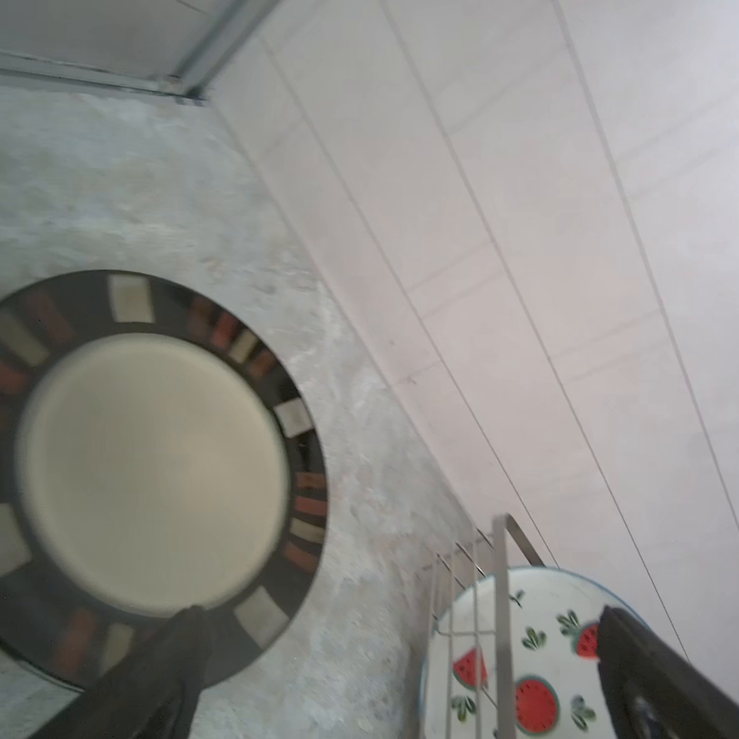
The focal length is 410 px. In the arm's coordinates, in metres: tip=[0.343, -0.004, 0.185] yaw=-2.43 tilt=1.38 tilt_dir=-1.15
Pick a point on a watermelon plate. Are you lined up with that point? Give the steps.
Watermelon plate: pixel (528, 659)
Going straight down, the gripper lands at: (29, 714)
Error right in the image ≈ 0.320 m
Error up in the image ≈ 0.061 m
Image right, in the arm's axes = (cos(yaw), sin(yaw)) = (cos(-2.43), sin(-2.43)) = (-0.757, -0.653)
Image up, in the arm's axes = (-sin(yaw), cos(yaw)) = (0.653, -0.757)
Move = error right × image right + error up × image up = 0.320 × (-0.757, -0.653) + 0.061 × (0.653, -0.757) = (-0.202, -0.255) m
New position = tip + move = (0.343, -0.004) + (-0.202, -0.255) = (0.141, -0.259) m
Length of the move = √((-0.202)² + (-0.255)²) = 0.325 m
Lined up (within 0.02 m)? 0.325 ≥ 0.02, so no
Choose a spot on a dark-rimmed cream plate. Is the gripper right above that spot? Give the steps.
Dark-rimmed cream plate: pixel (151, 467)
Going straight down, the gripper lands at: (29, 714)
Error right in the image ≈ -0.001 m
Error up in the image ≈ 0.106 m
Image right, in the arm's axes = (cos(yaw), sin(yaw)) = (cos(-2.43), sin(-2.43)) = (-0.757, -0.653)
Image up, in the arm's axes = (-sin(yaw), cos(yaw)) = (0.653, -0.757)
Move = error right × image right + error up × image up = -0.001 × (-0.757, -0.653) + 0.106 × (0.653, -0.757) = (0.070, -0.080) m
New position = tip + move = (0.343, -0.004) + (0.070, -0.080) = (0.413, -0.084) m
Length of the move = √(0.070² + (-0.080)²) = 0.106 m
Lined up (within 0.02 m)? 0.106 ≥ 0.02, so no
